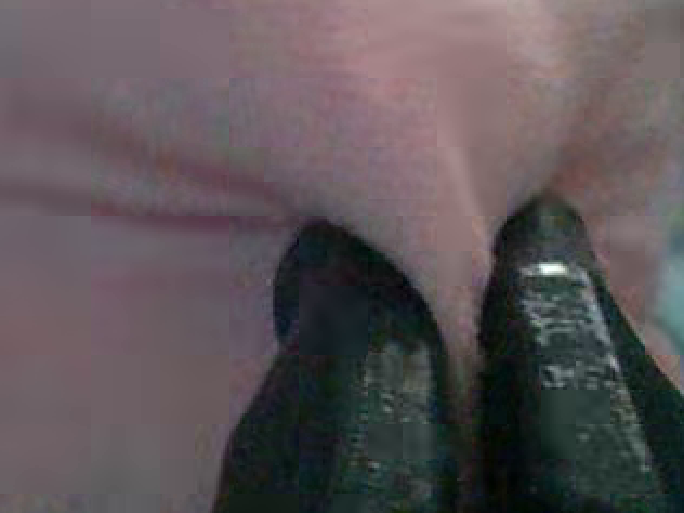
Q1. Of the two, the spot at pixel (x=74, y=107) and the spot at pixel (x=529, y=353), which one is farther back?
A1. spot at pixel (x=74, y=107)

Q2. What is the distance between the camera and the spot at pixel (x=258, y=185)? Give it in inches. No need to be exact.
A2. 3

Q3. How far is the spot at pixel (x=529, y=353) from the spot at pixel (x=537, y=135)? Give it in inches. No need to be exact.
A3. 1

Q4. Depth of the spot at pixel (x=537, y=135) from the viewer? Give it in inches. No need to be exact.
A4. 3

